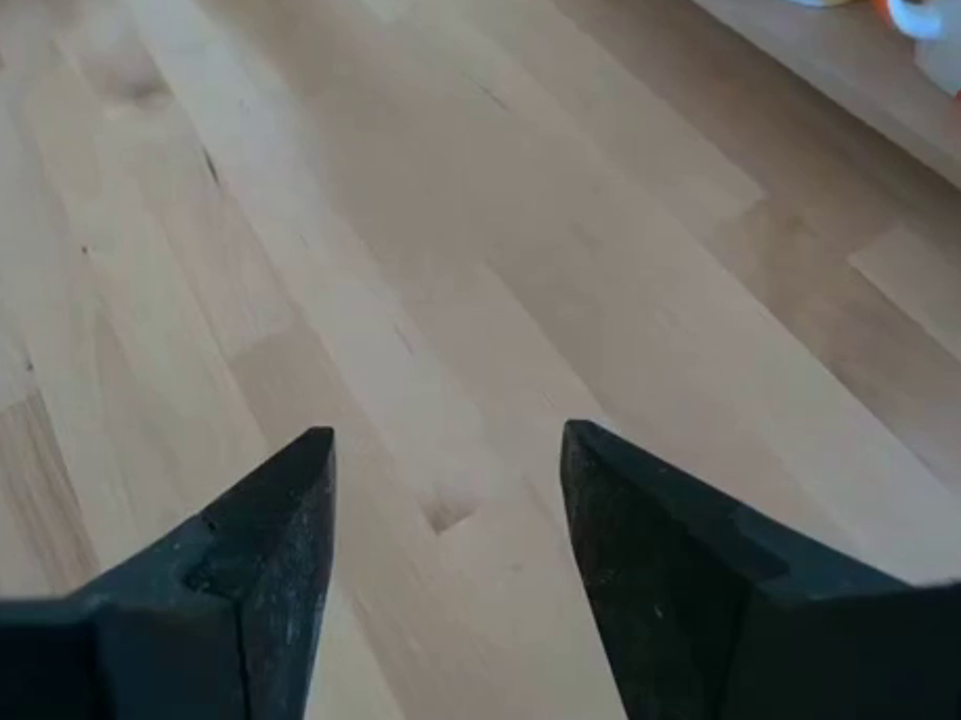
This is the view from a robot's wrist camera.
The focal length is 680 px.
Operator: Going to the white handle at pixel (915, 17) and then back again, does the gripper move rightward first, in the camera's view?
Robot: yes
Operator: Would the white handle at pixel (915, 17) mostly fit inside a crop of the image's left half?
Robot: no
